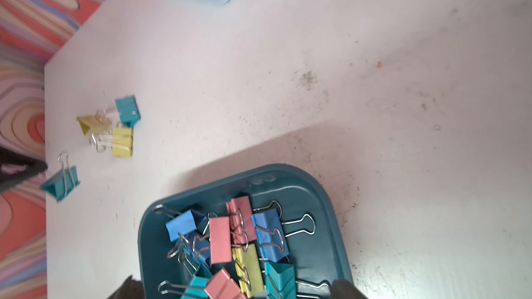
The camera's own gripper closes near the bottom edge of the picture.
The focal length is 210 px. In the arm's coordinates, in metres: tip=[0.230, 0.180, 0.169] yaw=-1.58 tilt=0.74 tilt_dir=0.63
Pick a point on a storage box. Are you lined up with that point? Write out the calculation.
Storage box: pixel (324, 194)
Going straight down, the gripper lands at: (311, 238)
Gap right in the image ≈ 0.023 m
Gap up in the image ≈ 0.044 m
Image right, in the arm's axes = (cos(yaw), sin(yaw)) = (cos(-1.58), sin(-1.58)) = (-0.009, -1.000)
Image up, in the arm's axes = (-sin(yaw), cos(yaw)) = (1.000, -0.009)
Move = gap right · image right + gap up · image up = 0.023 · (-0.009, -1.000) + 0.044 · (1.000, -0.009) = (0.044, -0.023) m
Target = tip + move = (0.230, 0.180) + (0.044, -0.023) = (0.274, 0.157) m
Length of the move = √(0.044² + (-0.023)²) = 0.050 m
Lined up (within 0.02 m)? 0.050 ≥ 0.02, so no
